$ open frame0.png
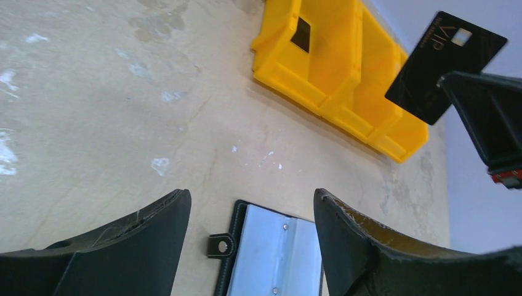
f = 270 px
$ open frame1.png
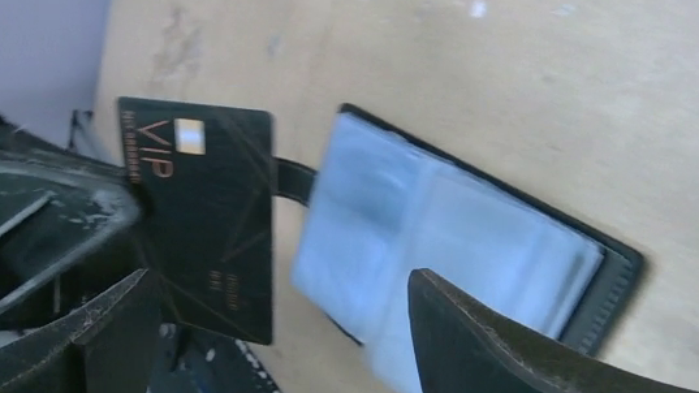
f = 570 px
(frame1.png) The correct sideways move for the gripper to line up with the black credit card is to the left.
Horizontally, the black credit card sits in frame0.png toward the right.
